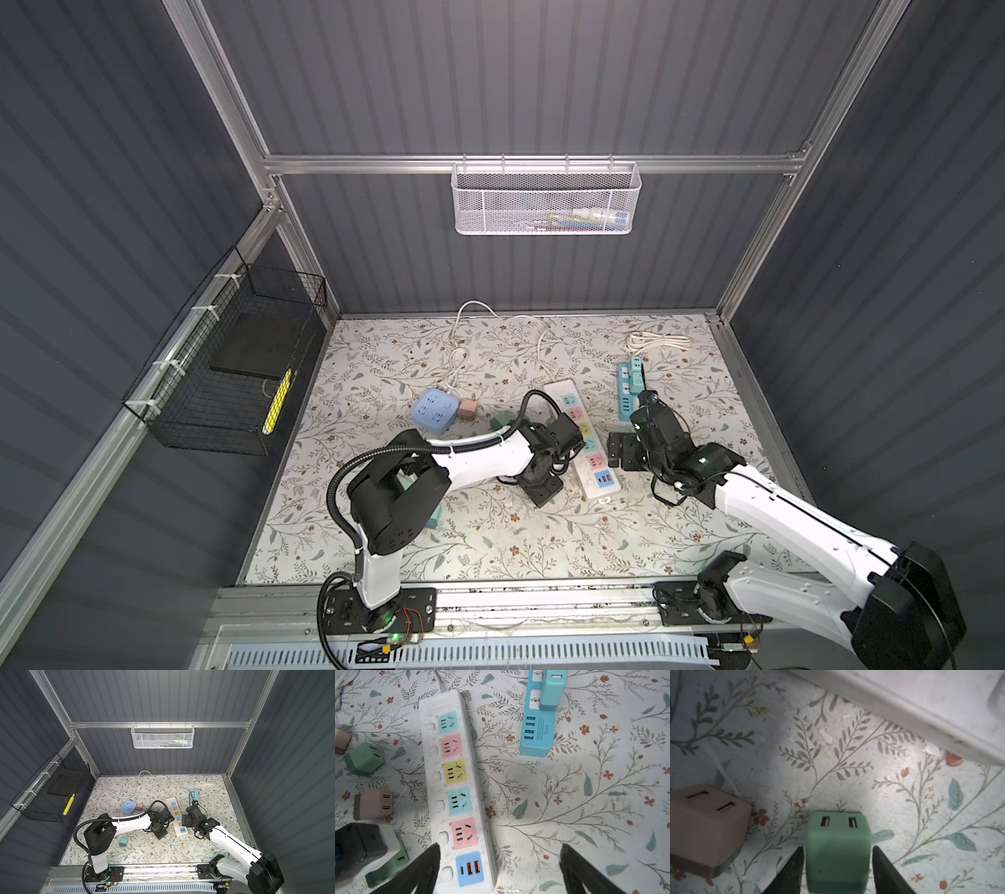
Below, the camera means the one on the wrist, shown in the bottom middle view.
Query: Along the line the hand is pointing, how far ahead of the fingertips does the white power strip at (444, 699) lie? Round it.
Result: Approximately 20 centimetres.
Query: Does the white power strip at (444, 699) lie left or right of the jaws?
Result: Easy: left.
